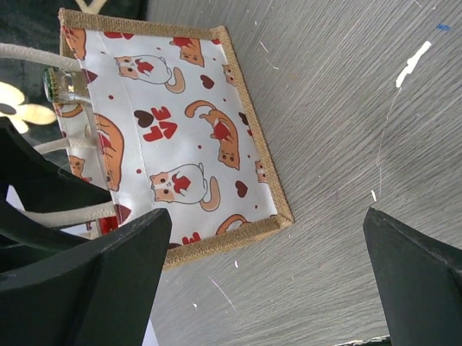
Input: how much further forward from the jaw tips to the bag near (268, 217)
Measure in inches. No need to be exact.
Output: Approx. 4 in.
